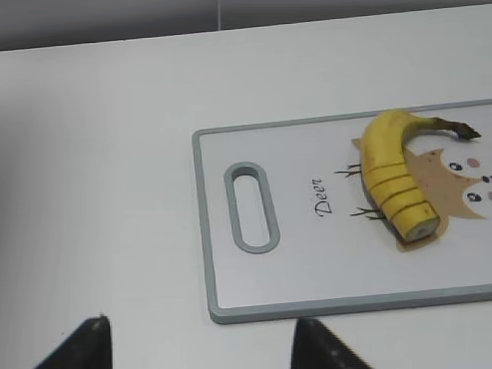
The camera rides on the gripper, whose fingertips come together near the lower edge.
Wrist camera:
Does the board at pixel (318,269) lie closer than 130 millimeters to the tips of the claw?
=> No.
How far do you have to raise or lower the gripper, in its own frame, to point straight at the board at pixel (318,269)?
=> 102 millimeters down.
